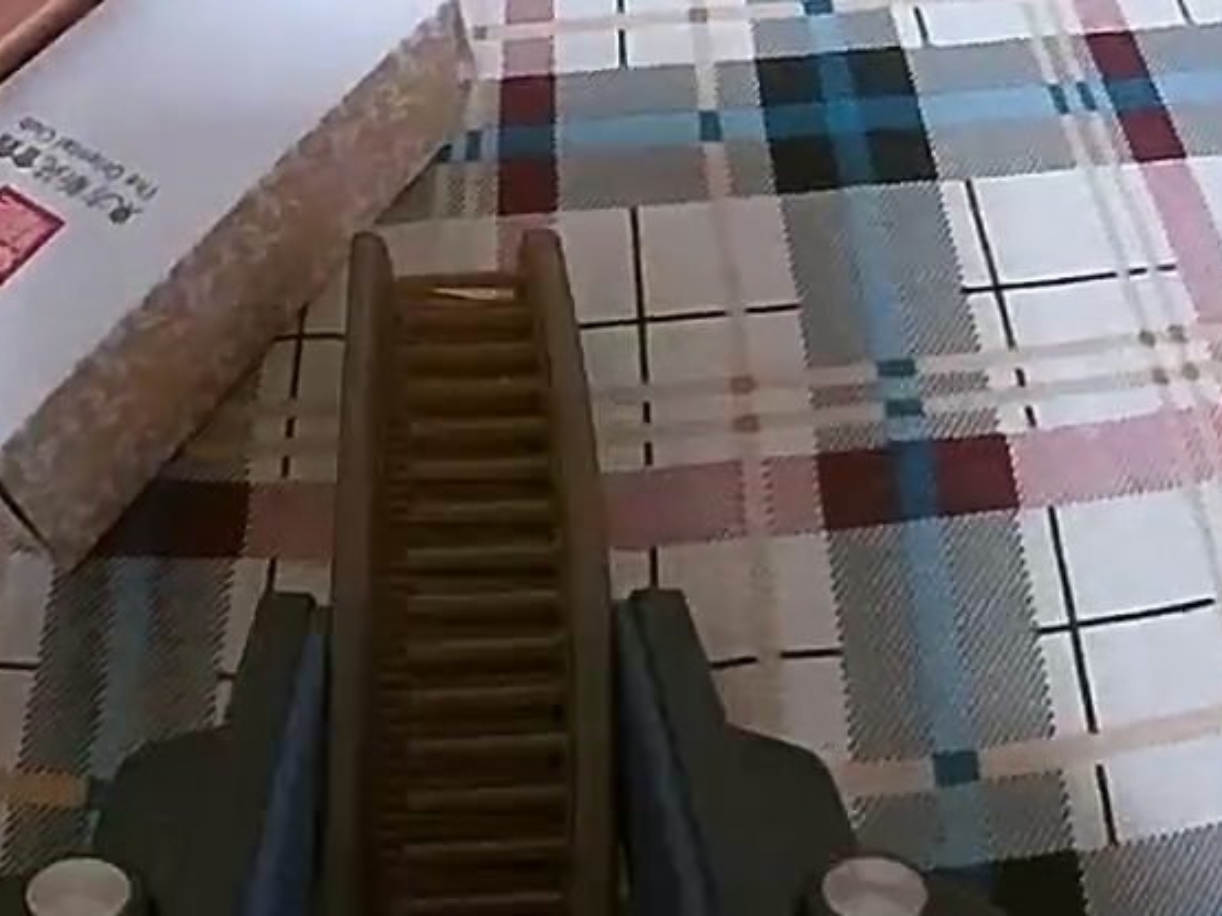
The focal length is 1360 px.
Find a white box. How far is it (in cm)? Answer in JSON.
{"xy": [82, 263], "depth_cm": 13.4}
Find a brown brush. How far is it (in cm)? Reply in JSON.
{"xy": [472, 591], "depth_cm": 11.6}
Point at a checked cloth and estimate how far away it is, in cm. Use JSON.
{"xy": [1170, 393], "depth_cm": 13.3}
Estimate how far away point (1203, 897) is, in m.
0.10
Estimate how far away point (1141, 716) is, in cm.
11.1
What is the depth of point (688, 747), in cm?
9.3
